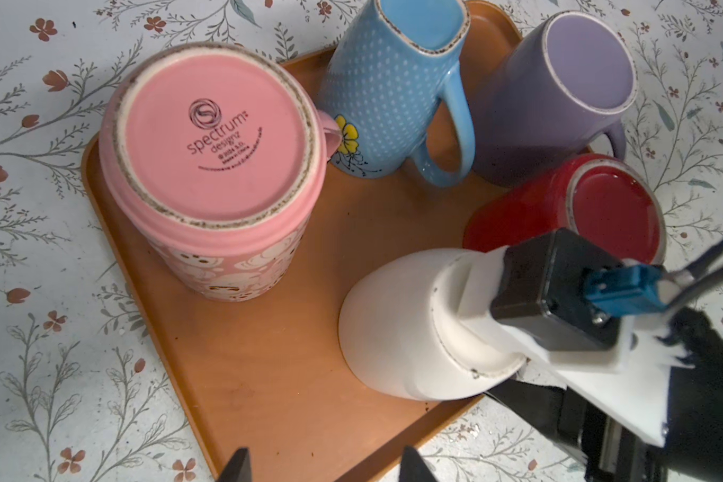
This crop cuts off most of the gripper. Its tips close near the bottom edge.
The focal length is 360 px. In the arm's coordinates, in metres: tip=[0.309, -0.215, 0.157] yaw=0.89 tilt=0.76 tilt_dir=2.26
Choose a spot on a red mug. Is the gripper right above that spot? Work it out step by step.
Red mug: at (607, 211)
Where the gripper would land: (280, 413)
Gap right in the picture ≈ 0.183 m
Gap up in the picture ≈ 0.107 m
Picture right, in the arm's axes = (cos(yaw), sin(yaw)) = (cos(0.89), sin(0.89)) = (0.629, 0.777)
Picture up, in the arm's axes = (-sin(yaw), cos(yaw)) = (-0.777, 0.629)
Move = gap right × picture right + gap up × picture up = 0.183 × (0.629, 0.777) + 0.107 × (-0.777, 0.629) = (0.032, 0.209) m
Target = tip + move = (0.309, -0.215) + (0.032, 0.209) = (0.341, -0.006) m
Length of the move = √(0.032² + 0.209²) = 0.211 m
Lined up (within 0.02 m)? 0.211 ≥ 0.02, so no
